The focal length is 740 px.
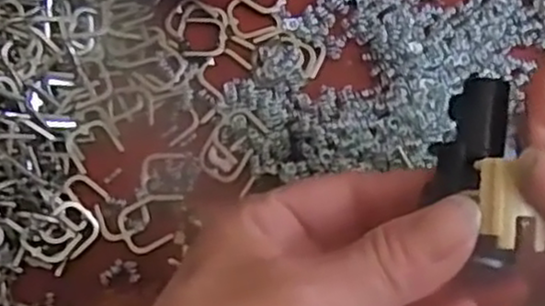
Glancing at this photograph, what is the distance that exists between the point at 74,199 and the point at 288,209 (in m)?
0.106

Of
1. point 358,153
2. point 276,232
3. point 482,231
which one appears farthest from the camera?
point 358,153

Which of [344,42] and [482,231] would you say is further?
[344,42]

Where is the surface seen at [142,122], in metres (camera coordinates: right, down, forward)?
(-0.050, -0.012, 0.286)

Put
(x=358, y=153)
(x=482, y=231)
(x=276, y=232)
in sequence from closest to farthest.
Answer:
(x=482, y=231)
(x=276, y=232)
(x=358, y=153)

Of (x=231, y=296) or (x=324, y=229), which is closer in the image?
(x=231, y=296)

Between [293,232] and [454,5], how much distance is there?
0.133m

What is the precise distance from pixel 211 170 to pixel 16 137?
0.071m

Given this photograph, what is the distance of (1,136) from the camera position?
264 mm

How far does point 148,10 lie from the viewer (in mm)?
295

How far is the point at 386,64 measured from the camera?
11.11 inches

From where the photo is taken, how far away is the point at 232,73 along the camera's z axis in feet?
0.948

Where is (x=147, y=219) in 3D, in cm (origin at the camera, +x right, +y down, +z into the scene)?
(-4.6, 2.4, 27.6)

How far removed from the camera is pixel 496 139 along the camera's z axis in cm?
19.7

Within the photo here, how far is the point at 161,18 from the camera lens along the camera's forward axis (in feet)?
0.968

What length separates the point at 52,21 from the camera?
284 mm

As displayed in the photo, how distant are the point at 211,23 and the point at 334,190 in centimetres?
11.4

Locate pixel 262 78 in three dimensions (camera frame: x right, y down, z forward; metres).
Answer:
(-0.004, -0.029, 0.285)

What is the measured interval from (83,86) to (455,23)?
14.7cm

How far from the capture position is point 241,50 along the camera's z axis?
0.291 m

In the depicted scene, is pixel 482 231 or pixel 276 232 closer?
pixel 482 231

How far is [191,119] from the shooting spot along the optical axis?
0.286 meters
